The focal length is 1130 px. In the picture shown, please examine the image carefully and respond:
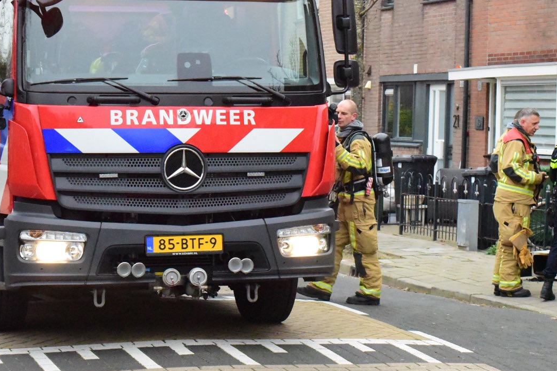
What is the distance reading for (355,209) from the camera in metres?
10.2

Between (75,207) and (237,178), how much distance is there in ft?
3.59

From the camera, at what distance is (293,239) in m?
7.80

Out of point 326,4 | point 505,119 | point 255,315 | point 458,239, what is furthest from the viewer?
point 326,4

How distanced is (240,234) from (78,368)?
135cm

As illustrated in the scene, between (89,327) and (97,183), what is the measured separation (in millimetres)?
1736

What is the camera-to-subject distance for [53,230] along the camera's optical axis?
24.2 feet

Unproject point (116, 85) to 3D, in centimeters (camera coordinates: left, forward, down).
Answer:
(107, 752, -67)

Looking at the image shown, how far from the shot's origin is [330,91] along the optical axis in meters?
8.29

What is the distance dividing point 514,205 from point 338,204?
1753mm

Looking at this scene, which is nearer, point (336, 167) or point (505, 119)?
point (336, 167)

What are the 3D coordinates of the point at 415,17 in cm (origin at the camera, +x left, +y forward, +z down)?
(-268, 2190, -329)

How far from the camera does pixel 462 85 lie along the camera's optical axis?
66.1 ft

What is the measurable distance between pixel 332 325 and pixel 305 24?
2.48 metres

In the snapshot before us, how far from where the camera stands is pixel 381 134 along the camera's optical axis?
10.6 meters

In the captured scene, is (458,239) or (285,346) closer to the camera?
(285,346)

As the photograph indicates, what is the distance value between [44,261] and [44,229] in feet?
0.71

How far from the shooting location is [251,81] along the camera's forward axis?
7799mm

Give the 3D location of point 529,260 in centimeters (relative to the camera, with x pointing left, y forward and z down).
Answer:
(-241, 1076, 72)

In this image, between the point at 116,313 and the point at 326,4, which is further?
the point at 326,4

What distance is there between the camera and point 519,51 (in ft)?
60.8

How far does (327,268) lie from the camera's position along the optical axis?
798 centimetres

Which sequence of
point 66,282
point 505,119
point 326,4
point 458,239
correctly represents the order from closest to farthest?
1. point 66,282
2. point 458,239
3. point 505,119
4. point 326,4
